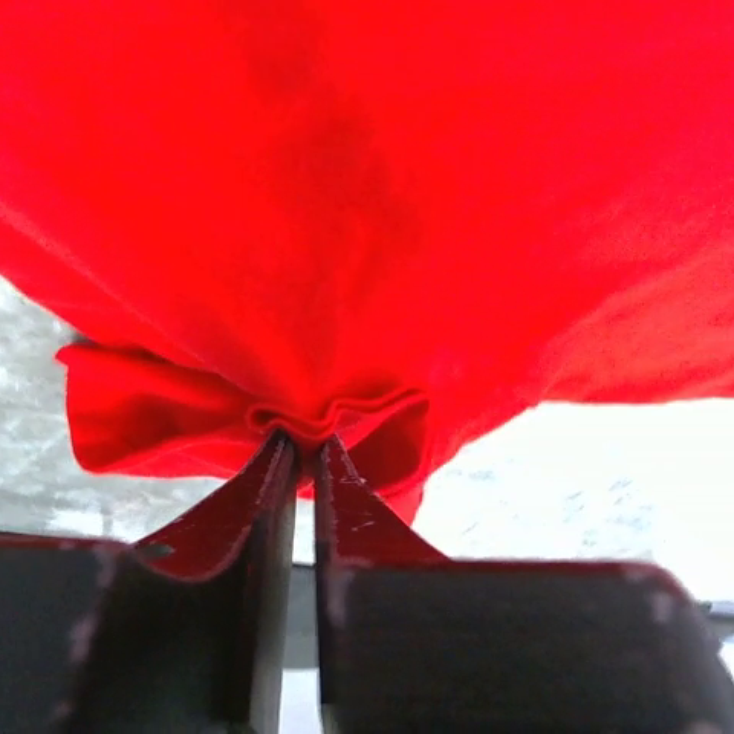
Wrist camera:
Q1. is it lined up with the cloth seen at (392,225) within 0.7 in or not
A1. No.

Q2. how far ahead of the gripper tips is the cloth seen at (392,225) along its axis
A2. Around 6.4 cm to go.

